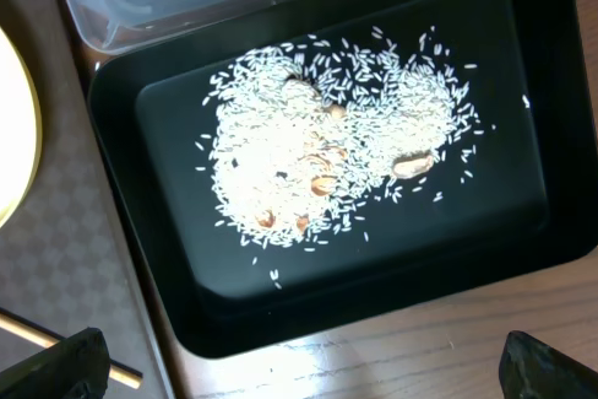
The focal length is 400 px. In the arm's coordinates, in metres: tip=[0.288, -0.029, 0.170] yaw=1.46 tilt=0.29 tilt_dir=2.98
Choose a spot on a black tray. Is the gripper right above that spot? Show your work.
Black tray: at (516, 221)
Spot straight below the gripper: (296, 234)
Gap right in the picture ~ 0.152 m
Gap up in the picture ~ 0.010 m
Picture right, in the arm's axes = (cos(yaw), sin(yaw)) = (cos(1.46), sin(1.46)) = (0.111, 0.994)
Picture up, in the arm's axes = (-sin(yaw), cos(yaw)) = (-0.994, 0.111)
Move = gap right * picture right + gap up * picture up = 0.152 * (0.111, 0.994) + 0.010 * (-0.994, 0.111) = (0.007, 0.152) m
Goal = tip + move = (0.288, -0.029) + (0.007, 0.152) = (0.295, 0.123) m
Distance to move = sqrt(0.007**2 + 0.152**2) = 0.152 m
Lined up (within 0.02 m)? 0.152 >= 0.02, so no
